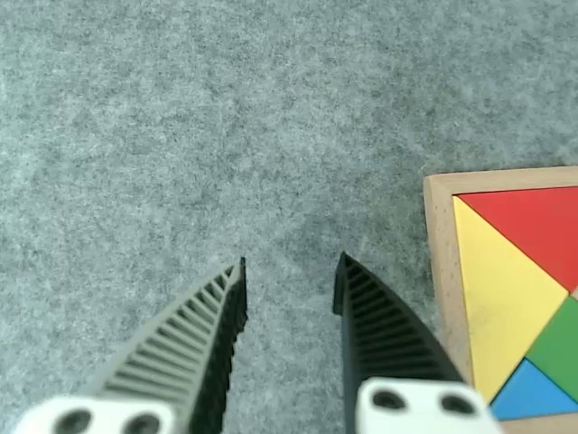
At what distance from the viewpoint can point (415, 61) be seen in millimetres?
206

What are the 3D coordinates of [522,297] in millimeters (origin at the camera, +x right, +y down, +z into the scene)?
(105, 36, 184)

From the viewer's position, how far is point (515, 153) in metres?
0.203

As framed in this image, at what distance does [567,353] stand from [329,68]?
172 mm

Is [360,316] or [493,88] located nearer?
[360,316]

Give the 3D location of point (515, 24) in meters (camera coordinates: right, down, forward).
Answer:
(0.118, -0.100, 0.212)

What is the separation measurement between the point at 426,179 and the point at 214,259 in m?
0.106

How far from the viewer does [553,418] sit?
178 millimetres

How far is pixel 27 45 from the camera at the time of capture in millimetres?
195

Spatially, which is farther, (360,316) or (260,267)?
(260,267)

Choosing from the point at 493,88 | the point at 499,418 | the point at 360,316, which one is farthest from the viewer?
the point at 493,88

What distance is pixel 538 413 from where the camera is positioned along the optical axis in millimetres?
178

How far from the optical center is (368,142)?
199mm

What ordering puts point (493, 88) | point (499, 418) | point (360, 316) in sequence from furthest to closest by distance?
point (493, 88) > point (499, 418) > point (360, 316)

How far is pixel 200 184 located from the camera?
19.0 centimetres

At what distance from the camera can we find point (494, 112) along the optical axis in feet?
0.672

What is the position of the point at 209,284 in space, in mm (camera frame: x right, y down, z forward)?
(-22, 19, 113)

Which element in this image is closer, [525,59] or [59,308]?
[59,308]

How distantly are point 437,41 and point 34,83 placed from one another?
19.8cm

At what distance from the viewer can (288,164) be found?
195 mm

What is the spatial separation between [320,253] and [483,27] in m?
0.145

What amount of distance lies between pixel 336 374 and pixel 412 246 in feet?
0.225

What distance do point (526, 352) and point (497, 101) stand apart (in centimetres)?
12.0
